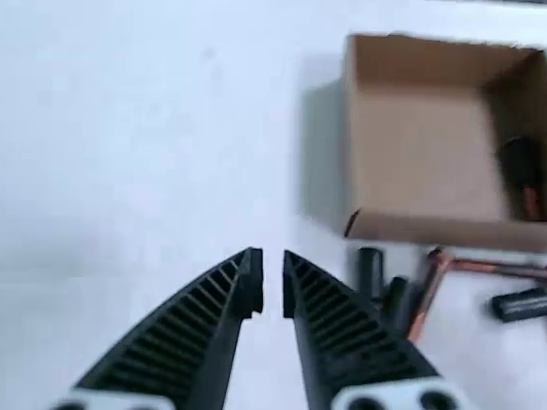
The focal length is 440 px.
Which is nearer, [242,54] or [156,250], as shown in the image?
[156,250]

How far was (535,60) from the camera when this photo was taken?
0.332m

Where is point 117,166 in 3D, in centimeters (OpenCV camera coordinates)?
(-11.8, -2.9, 33.6)

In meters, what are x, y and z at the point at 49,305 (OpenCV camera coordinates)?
(-0.145, 0.065, 0.290)

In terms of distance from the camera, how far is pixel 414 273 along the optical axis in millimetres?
295

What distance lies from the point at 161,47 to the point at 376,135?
205 millimetres

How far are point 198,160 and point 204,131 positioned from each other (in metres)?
0.028

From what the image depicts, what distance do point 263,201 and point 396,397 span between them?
9.83 inches

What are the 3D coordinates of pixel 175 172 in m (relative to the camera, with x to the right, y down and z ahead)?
(-0.074, -0.025, 0.333)

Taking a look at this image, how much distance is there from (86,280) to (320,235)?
0.160 m

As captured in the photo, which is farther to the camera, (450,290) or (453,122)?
(453,122)

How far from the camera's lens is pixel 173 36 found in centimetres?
39.8

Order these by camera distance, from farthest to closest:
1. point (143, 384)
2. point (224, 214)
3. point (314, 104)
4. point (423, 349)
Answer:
point (314, 104) > point (224, 214) > point (423, 349) > point (143, 384)

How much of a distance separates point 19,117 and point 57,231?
11.1 centimetres

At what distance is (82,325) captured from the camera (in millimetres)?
283

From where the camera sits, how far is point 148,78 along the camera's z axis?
0.375 meters

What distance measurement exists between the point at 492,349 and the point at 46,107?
0.374 meters

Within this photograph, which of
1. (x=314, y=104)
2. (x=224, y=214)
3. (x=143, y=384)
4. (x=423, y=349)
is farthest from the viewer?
(x=314, y=104)

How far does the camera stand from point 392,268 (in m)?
0.297

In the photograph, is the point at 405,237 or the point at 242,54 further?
the point at 242,54

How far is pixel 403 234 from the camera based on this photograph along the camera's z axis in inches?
11.33

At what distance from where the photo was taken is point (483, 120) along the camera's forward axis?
0.352m

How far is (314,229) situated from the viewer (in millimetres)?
310
